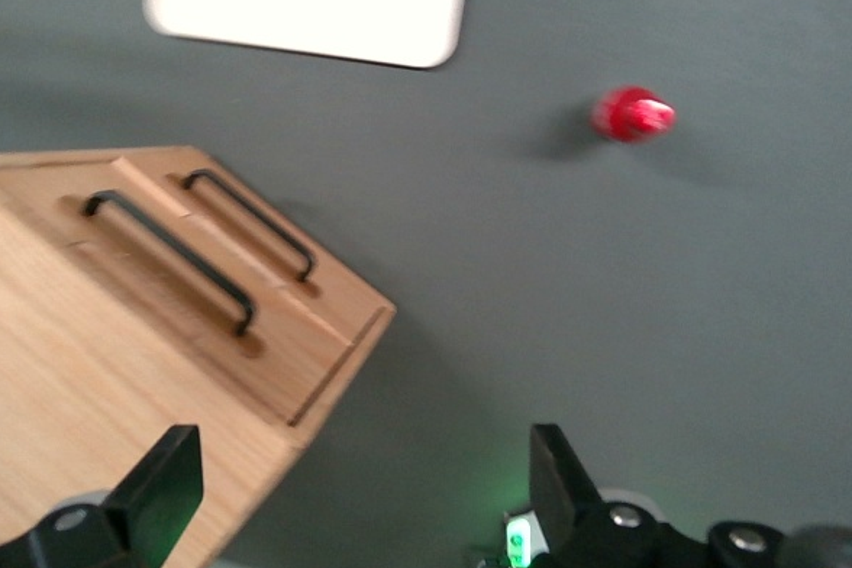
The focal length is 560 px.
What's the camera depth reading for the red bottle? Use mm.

It's 494 millimeters away.

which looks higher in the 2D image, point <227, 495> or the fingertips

In the 2D image, the fingertips appear higher than point <227, 495>.

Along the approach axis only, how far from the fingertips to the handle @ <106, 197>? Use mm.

I'd say 301 millimeters.

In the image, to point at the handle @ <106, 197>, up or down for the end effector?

Looks like up.

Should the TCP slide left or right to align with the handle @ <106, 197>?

The answer is left.

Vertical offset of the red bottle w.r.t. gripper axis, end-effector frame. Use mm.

A correction of 122 millimeters up.

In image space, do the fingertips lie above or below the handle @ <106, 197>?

The fingertips appear below the handle @ <106, 197> in the frame.

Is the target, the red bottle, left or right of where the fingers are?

Right, judging by the image.

